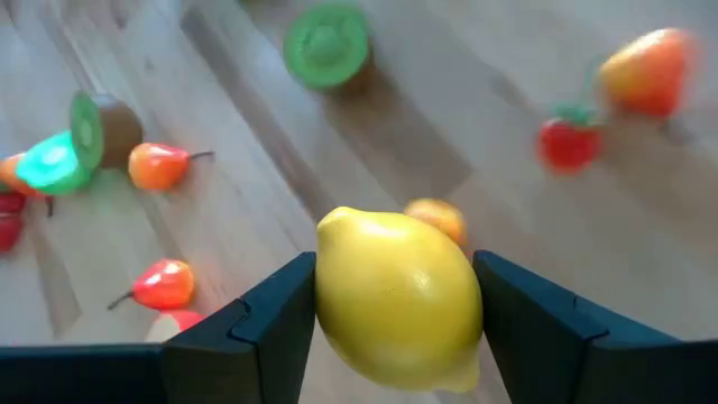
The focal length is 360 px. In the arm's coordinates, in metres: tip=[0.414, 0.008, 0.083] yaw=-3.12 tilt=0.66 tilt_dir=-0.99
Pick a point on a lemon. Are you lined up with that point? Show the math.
Lemon: pixel (397, 284)
Where the gripper would land if lowered vertically: (401, 264)
Error right in the picture ≈ 0.006 m
Error up in the picture ≈ -0.005 m
Picture right, in the arm's axes = (cos(yaw), sin(yaw)) = (cos(-3.12), sin(-3.12)) = (-1.000, -0.022)
Picture up, in the arm's axes = (-sin(yaw), cos(yaw)) = (0.022, -1.000)
Move = error right * picture right + error up * picture up = 0.006 * (-1.000, -0.022) + (-0.005) * (0.022, -1.000) = (-0.006, 0.005) m
Goal = tip + move = (0.414, 0.008) + (-0.006, 0.005) = (0.408, 0.013) m
Distance to move = sqrt((-0.006)^2 + 0.005^2) = 0.008 m
Lined up (within 0.02 m)? 0.008 < 0.02, so yes
